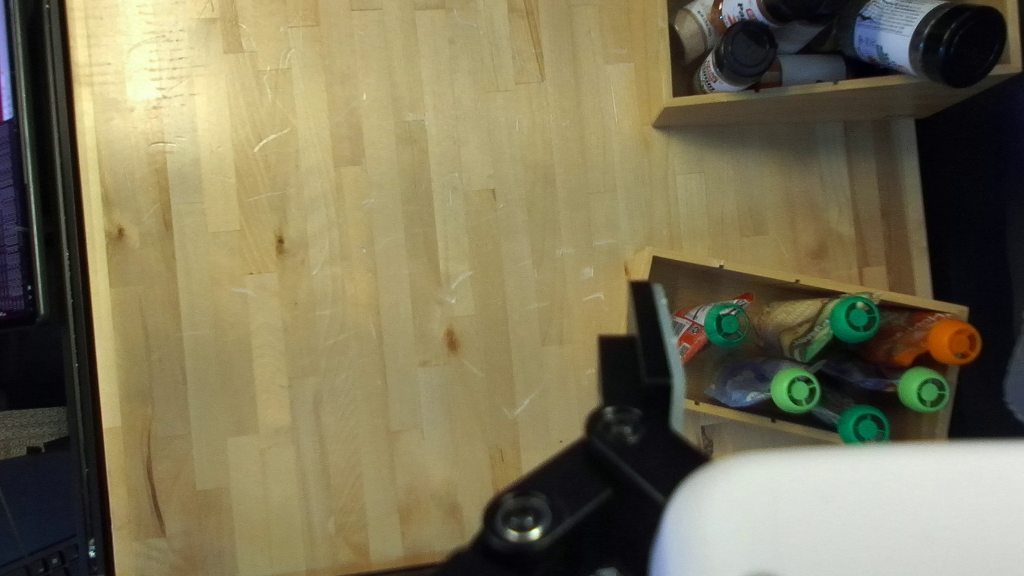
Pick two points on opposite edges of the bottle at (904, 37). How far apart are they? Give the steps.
Real size ≈ 13.0 cm
Edges: (837, 29), (1003, 51)
Size in the image = √((1003 − 837)² + (51 − 29)²) = 167 px
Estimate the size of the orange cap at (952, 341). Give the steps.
Real size ≈ 3.6 cm
Edges: (927, 341), (981, 341)
Size in the image = 981 − 927 = 54 px
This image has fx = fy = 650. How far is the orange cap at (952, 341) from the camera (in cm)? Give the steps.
Distance from the camera = focal length × real size / size in the image = 650 × 3.6 / 54 = 43.3 cm
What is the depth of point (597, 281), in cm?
60.2
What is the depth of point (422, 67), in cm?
59.2
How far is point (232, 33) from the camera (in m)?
0.578
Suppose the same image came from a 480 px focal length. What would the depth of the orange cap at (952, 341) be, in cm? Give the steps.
Distance from the camera = focal length × real size / size in the image = 480 × 3.6 / 54 = 32.0 cm
